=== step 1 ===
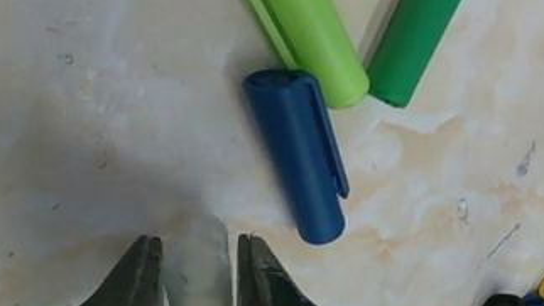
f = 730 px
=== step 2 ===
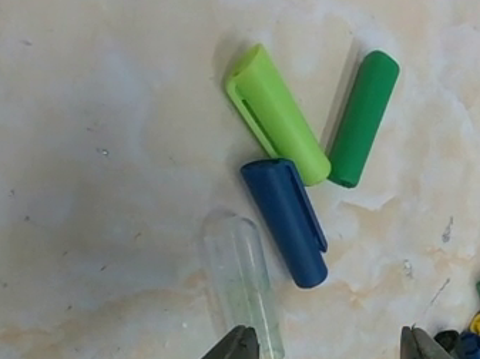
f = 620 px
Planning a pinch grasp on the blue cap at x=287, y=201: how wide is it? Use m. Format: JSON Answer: {"answer_m": 0.014}
